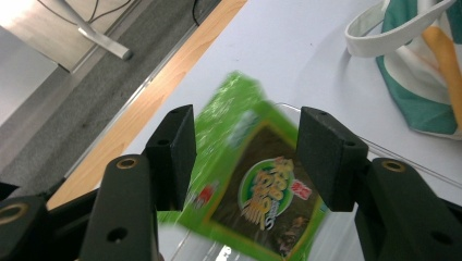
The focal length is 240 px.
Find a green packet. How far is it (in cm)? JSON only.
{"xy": [255, 208], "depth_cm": 18.5}
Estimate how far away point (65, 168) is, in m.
1.140
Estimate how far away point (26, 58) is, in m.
1.215
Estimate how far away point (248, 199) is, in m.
0.181
